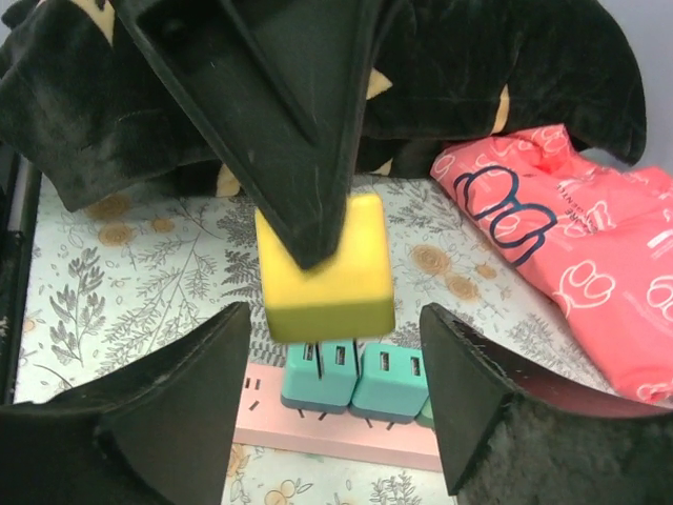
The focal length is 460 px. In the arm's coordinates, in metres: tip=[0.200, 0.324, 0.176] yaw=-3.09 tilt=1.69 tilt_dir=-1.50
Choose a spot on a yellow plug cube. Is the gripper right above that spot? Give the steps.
Yellow plug cube: at (330, 300)
Spot straight below the gripper: (334, 313)
Offset right in the picture ≈ -0.003 m
Offset up in the picture ≈ -0.006 m (measured in the arm's xy plane; from this camera angle, the point appears above the landing spot)
Picture right, in the arm's axes = (cos(yaw), sin(yaw)) = (cos(-3.09), sin(-3.09)) = (-0.999, -0.052)
Picture up, in the arm's axes = (-sin(yaw), cos(yaw)) = (0.052, -0.999)
Move = offset right × picture right + offset up × picture up = -0.003 × (-0.999, -0.052) + (-0.006) × (0.052, -0.999) = (0.003, 0.006) m
New position = tip + move = (0.200, 0.324) + (0.003, 0.006) = (0.203, 0.330) m
Length of the move = √(0.003² + 0.006²) = 0.007 m
Lined up (within 0.02 m)? 0.007 < 0.02, so yes
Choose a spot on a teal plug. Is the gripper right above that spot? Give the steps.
Teal plug: at (389, 399)
Spot straight below the gripper: (334, 313)
Offset right in the picture ≈ 0.050 m
Offset up in the picture ≈ 0.037 m (measured in the arm's xy plane; from this camera angle, the point appears below the landing spot)
Picture right, in the arm's axes = (cos(yaw), sin(yaw)) = (cos(-3.09), sin(-3.09)) = (-0.999, -0.052)
Picture up, in the arm's axes = (-sin(yaw), cos(yaw)) = (0.052, -0.999)
Move = offset right × picture right + offset up × picture up = 0.050 × (-0.999, -0.052) + 0.037 × (0.052, -0.999) = (-0.048, -0.040) m
New position = tip + move = (0.200, 0.324) + (-0.048, -0.040) = (0.152, 0.284) m
Length of the move = √((-0.048)² + (-0.040)²) = 0.062 m
Lined up (within 0.02 m)? 0.062 ≥ 0.02, so no
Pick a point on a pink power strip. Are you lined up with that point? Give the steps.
Pink power strip: at (340, 436)
Spot straight below the gripper: (334, 313)
Offset right in the picture ≈ 0.026 m
Offset up in the picture ≈ 0.028 m (measured in the arm's xy plane; from this camera angle, the point appears below the landing spot)
Picture right, in the arm's axes = (cos(yaw), sin(yaw)) = (cos(-3.09), sin(-3.09)) = (-0.999, -0.052)
Picture up, in the arm's axes = (-sin(yaw), cos(yaw)) = (0.052, -0.999)
Move = offset right × picture right + offset up × picture up = 0.026 × (-0.999, -0.052) + 0.028 × (0.052, -0.999) = (-0.025, -0.029) m
New position = tip + move = (0.200, 0.324) + (-0.025, -0.029) = (0.175, 0.295) m
Length of the move = √((-0.025)² + (-0.029)²) = 0.038 m
Lined up (within 0.02 m)? 0.038 ≥ 0.02, so no
